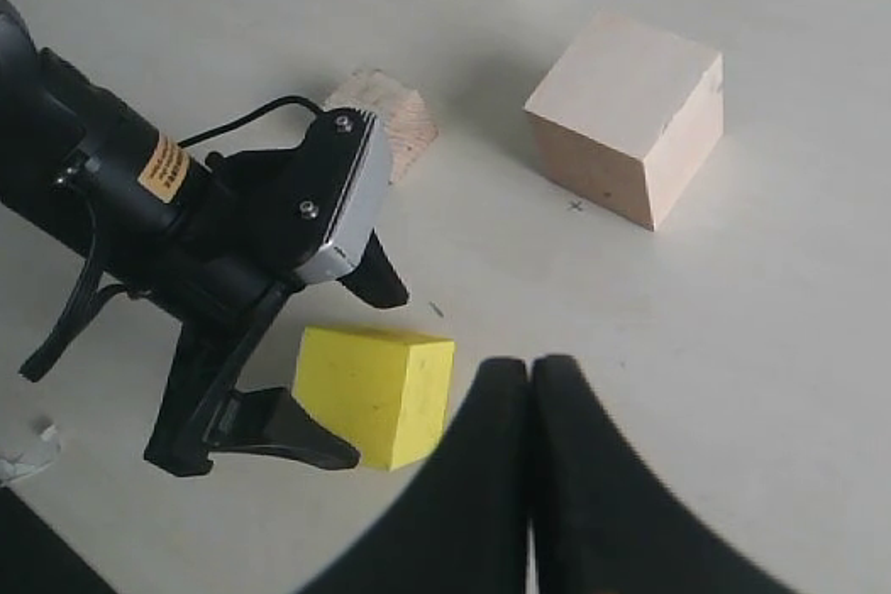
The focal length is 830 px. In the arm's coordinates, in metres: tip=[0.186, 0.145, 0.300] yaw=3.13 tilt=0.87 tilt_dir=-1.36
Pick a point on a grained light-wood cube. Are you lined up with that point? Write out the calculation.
Grained light-wood cube: pixel (629, 109)
Spot straight below the gripper: (671, 568)
Error right in the picture ≈ -0.002 m
Error up in the picture ≈ 0.220 m
Picture right, in the arm's axes = (cos(yaw), sin(yaw)) = (cos(3.13), sin(3.13)) = (-1.000, 0.012)
Picture up, in the arm's axes = (-sin(yaw), cos(yaw)) = (-0.012, -1.000)
Move = error right × picture right + error up × picture up = -0.002 × (-1.000, 0.012) + 0.220 × (-0.012, -1.000) = (-0.001, -0.220) m
Goal = tip + move = (0.186, 0.145) + (-0.001, -0.220) = (0.185, -0.075) m
Length of the move = √((-0.001)² + (-0.220)²) = 0.220 m
Lined up (within 0.02 m)? 0.220 ≥ 0.02, so no
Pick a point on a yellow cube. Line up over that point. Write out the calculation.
Yellow cube: pixel (373, 388)
Spot straight below the gripper: (671, 568)
Error right in the picture ≈ -0.137 m
Error up in the picture ≈ 0.077 m
Picture right, in the arm's axes = (cos(yaw), sin(yaw)) = (cos(3.13), sin(3.13)) = (-1.000, 0.012)
Picture up, in the arm's axes = (-sin(yaw), cos(yaw)) = (-0.012, -1.000)
Move = error right × picture right + error up × picture up = -0.137 × (-1.000, 0.012) + 0.077 × (-0.012, -1.000) = (0.136, -0.079) m
Goal = tip + move = (0.186, 0.145) + (0.136, -0.079) = (0.322, 0.066) m
Length of the move = √(0.136² + (-0.079)²) = 0.157 m
Lined up before moving (within 0.02 m)? 0.157 ≥ 0.02, so no
